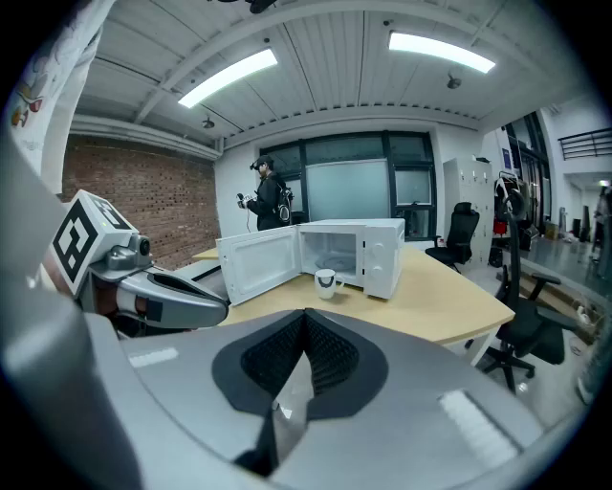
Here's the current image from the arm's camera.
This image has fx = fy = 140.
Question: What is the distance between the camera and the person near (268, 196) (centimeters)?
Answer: 138.2 cm.

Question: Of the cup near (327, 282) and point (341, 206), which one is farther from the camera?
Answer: Point (341, 206).

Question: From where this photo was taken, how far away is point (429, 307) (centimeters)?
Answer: 35.6 cm.

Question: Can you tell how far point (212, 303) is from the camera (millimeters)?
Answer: 118 mm.

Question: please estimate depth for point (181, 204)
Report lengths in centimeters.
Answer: 210.5 cm.

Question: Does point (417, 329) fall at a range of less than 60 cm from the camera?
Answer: Yes.

